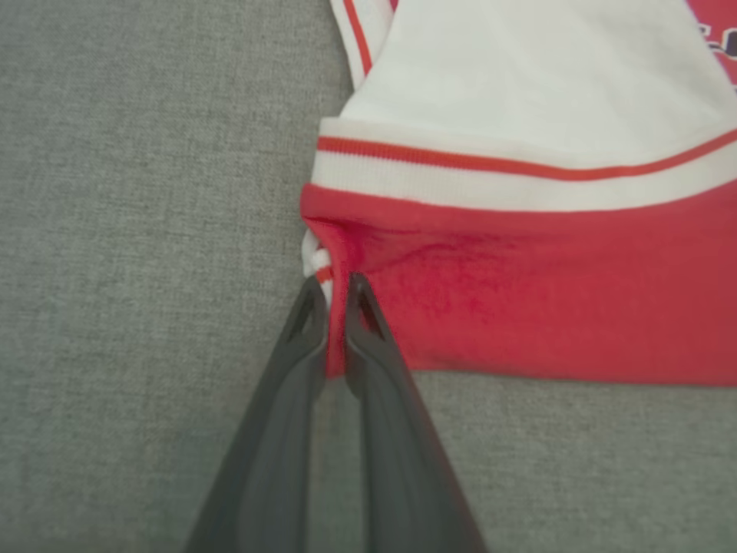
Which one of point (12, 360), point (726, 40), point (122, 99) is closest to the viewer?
point (12, 360)

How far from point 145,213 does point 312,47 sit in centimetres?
8.0

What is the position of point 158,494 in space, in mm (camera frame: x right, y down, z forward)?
(-50, 52, 84)

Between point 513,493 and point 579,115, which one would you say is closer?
point 513,493

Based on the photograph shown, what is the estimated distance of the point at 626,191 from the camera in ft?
0.406

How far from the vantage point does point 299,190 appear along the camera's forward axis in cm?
10.8

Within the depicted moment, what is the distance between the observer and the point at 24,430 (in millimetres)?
81

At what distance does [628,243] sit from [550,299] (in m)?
0.032

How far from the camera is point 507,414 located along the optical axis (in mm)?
104

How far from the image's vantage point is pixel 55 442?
8.2cm

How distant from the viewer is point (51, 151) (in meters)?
0.097

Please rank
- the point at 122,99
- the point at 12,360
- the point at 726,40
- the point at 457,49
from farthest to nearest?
the point at 726,40 > the point at 457,49 > the point at 122,99 > the point at 12,360

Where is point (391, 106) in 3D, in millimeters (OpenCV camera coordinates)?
(7, -53, 116)

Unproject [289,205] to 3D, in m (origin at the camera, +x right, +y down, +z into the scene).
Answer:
(-0.023, -0.021, 0.106)

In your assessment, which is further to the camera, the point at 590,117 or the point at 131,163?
the point at 590,117

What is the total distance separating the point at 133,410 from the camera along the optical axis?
86mm

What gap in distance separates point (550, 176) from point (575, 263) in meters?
0.027

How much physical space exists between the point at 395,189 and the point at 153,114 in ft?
0.256

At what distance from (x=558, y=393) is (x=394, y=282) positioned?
54 millimetres

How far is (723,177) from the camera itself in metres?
0.130

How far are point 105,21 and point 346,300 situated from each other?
0.129 m

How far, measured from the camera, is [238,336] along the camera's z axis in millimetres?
95

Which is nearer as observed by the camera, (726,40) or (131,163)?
(131,163)
